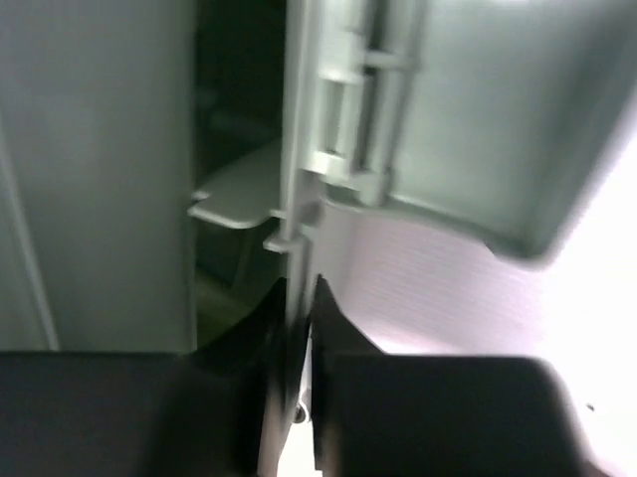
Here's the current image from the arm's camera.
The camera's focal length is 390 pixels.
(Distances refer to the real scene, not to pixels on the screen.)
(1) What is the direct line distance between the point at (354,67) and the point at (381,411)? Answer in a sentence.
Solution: The vector from the point at (354,67) to the point at (381,411) has a length of 3.5 inches.
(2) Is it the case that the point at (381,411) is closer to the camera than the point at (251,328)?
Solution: yes
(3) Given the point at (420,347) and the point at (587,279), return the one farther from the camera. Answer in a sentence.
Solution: Between the point at (587,279) and the point at (420,347), the one that lies farther from the camera is the point at (420,347).
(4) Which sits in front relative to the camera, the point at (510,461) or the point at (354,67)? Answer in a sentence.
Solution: Checking the point at (510,461) against the point at (354,67), the one with less depth is the point at (510,461).
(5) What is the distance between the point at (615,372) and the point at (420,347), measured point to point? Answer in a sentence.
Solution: The real-world distance between the point at (615,372) and the point at (420,347) is approximately 3.5 inches.
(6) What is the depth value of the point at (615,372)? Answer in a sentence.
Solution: From the look of it, the point at (615,372) is 7.0 inches from the camera.
